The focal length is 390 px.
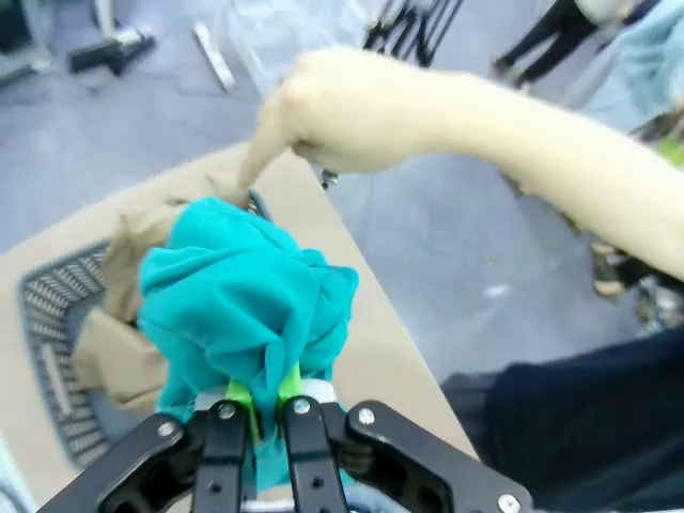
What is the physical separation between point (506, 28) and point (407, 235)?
2.26m

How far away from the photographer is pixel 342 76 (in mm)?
181

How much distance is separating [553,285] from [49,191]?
2417 millimetres

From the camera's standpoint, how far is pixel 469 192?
1.85 m

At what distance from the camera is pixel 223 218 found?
13.9 cm

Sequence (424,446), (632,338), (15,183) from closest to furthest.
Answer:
(424,446), (15,183), (632,338)

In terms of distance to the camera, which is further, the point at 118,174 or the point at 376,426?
the point at 118,174

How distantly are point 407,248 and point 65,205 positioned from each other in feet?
4.76

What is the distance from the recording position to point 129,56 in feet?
4.88

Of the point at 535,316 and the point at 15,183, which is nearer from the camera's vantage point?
the point at 15,183

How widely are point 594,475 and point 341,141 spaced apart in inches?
21.86

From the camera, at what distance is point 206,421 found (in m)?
0.10

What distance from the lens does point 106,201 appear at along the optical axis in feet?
1.60

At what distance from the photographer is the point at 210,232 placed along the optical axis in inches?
5.30

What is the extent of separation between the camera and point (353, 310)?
54.5 cm

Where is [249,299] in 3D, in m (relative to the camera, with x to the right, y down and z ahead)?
(-0.025, 0.009, 0.103)

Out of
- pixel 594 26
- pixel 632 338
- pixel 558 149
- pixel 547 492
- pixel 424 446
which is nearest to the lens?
pixel 424 446

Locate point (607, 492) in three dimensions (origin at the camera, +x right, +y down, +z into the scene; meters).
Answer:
(0.380, 0.326, 0.392)

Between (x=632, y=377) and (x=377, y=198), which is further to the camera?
(x=377, y=198)

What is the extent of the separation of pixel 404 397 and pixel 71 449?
0.43 metres

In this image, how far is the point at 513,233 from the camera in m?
1.85

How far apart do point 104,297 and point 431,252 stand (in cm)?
141.9

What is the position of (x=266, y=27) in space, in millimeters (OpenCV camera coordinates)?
(-411, -1277, 1782)
